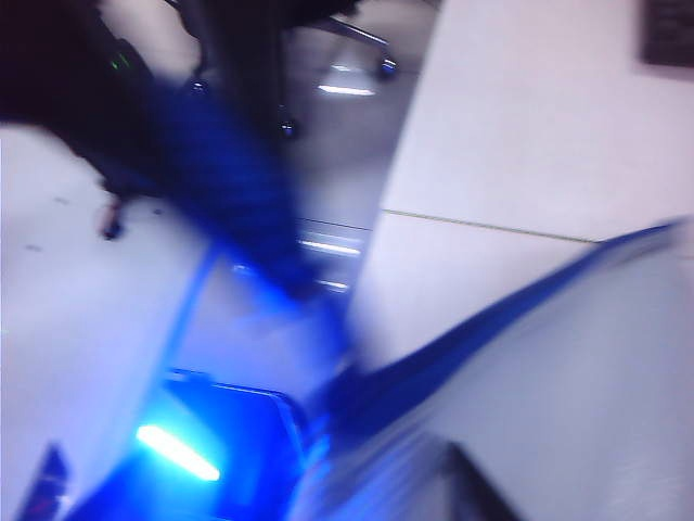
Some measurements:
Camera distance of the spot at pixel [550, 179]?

40.5 cm.

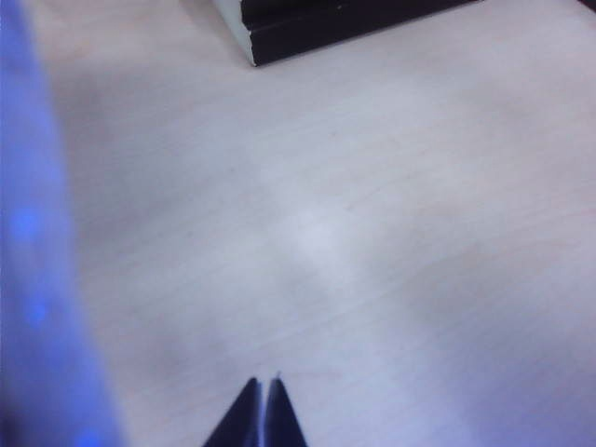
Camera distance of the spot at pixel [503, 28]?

34.0 cm.

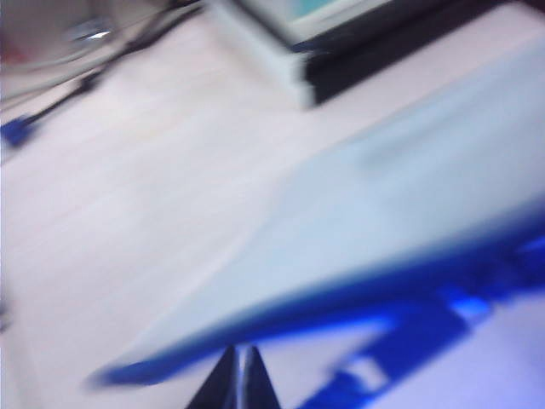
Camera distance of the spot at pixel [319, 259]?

29.3 cm.

